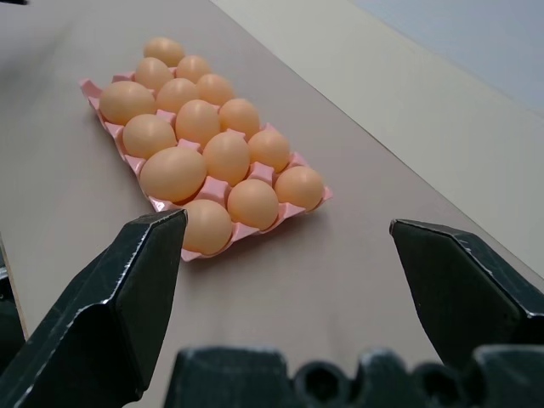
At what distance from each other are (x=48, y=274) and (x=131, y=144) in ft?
0.362

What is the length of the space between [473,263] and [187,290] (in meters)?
0.188

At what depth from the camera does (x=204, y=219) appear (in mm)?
220

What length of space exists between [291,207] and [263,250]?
3.9cm

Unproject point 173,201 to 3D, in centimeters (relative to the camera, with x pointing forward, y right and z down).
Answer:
(24.5, -6.8, -0.2)

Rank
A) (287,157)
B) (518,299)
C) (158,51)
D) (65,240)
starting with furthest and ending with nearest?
1. (158,51)
2. (287,157)
3. (65,240)
4. (518,299)

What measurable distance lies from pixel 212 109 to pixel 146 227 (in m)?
0.249

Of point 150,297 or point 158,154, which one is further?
point 158,154

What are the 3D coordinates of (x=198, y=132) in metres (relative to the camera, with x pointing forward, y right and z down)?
(0.287, -0.059, -0.061)

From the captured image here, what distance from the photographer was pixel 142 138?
26.3 centimetres

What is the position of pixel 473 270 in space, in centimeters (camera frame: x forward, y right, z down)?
(6.6, 4.1, 1.3)

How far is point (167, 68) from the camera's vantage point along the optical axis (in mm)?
363

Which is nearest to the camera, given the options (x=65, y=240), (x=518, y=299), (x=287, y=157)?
(x=518, y=299)

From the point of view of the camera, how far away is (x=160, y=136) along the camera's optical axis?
0.876 feet

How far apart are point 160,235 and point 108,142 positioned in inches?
10.92

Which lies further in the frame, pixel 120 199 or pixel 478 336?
pixel 120 199

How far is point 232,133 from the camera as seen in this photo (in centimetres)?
28.5

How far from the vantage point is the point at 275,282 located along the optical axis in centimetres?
23.7

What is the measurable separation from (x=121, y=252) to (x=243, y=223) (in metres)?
0.176

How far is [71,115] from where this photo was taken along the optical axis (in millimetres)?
332

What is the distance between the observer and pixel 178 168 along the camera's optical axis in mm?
242

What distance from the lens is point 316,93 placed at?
0.450m

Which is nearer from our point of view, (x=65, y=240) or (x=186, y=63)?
(x=65, y=240)
